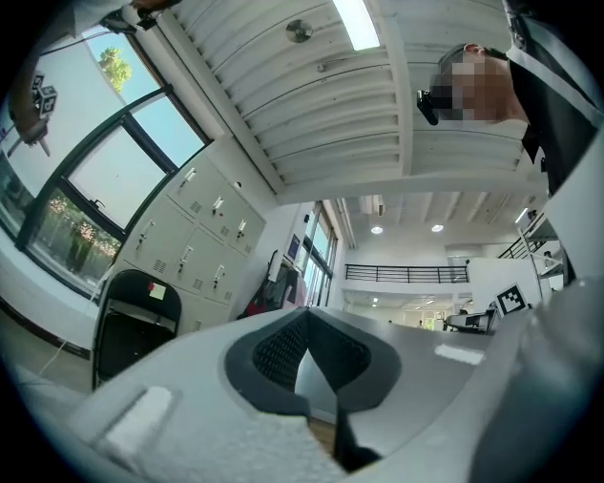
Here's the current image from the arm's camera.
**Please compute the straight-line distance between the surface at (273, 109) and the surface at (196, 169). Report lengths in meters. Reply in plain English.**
Close to 1.22 m.

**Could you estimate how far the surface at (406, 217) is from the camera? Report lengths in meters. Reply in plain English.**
About 6.13 m.

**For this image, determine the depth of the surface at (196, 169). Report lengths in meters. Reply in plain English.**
It's about 0.80 m away.

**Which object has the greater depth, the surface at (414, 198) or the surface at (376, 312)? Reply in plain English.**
The surface at (376, 312), by depth.

